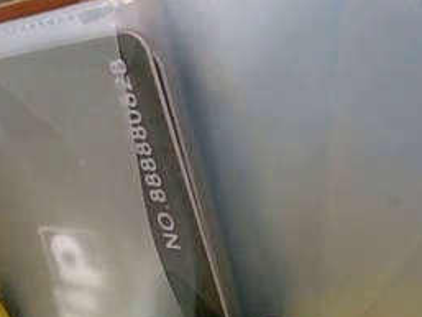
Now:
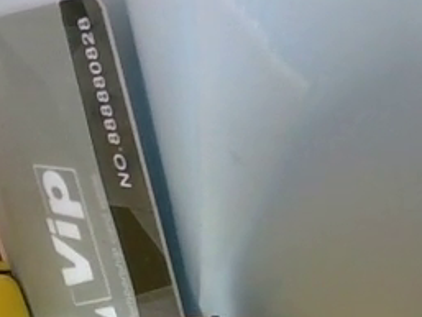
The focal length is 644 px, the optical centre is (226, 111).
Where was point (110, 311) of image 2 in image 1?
out of view
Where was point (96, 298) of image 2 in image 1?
out of view
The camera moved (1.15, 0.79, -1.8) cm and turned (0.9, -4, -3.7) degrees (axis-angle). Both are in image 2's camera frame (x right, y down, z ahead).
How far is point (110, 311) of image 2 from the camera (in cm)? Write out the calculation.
Same point in image 1: out of view, so can't triangulate
Depth by eye ≈ 12.1 cm
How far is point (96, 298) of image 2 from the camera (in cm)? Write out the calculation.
Same point in image 1: out of view, so can't triangulate
Depth by eye ≈ 12.3 cm
